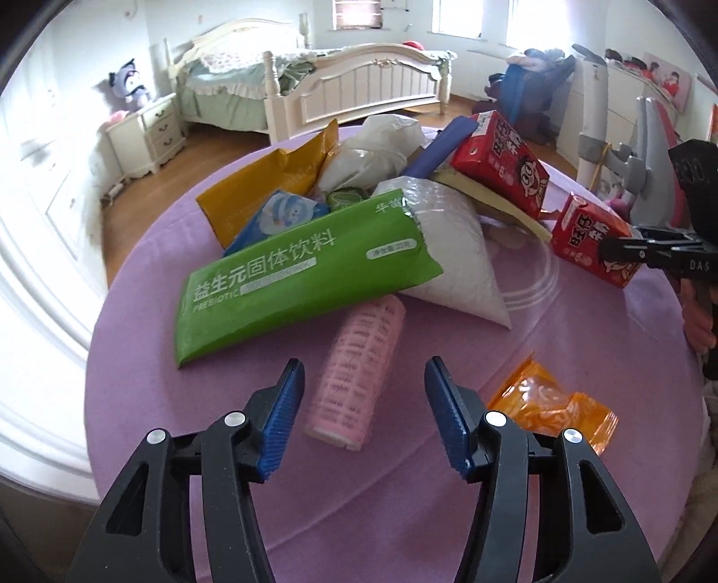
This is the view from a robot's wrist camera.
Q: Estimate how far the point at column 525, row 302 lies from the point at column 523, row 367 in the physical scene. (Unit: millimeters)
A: Approximately 54 mm.
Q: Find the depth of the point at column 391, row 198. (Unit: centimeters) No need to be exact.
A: It's roughly 15 cm from the lens.
